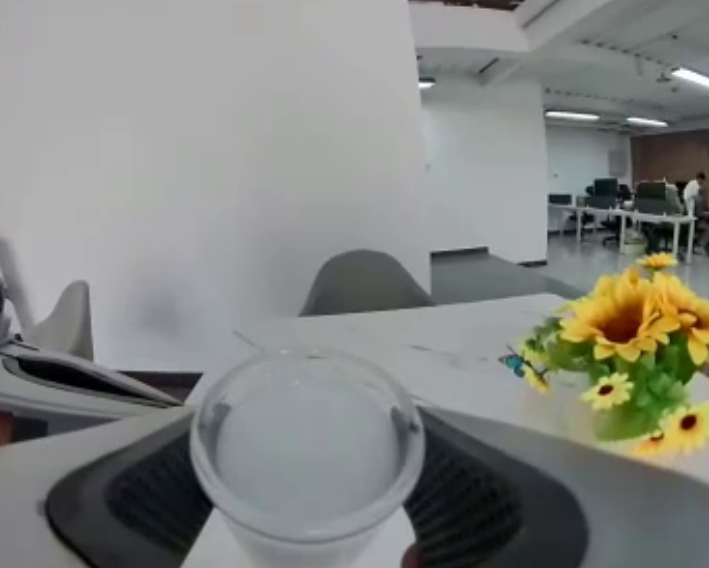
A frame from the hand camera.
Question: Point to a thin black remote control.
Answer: I can't answer that: there isn't a thin black remote control in the photo.

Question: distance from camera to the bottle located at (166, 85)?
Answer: I can't see the bottle here.

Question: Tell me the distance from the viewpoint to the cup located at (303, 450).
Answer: I'd say 7.7 centimeters.

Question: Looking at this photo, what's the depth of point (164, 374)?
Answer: 149.7 centimeters.

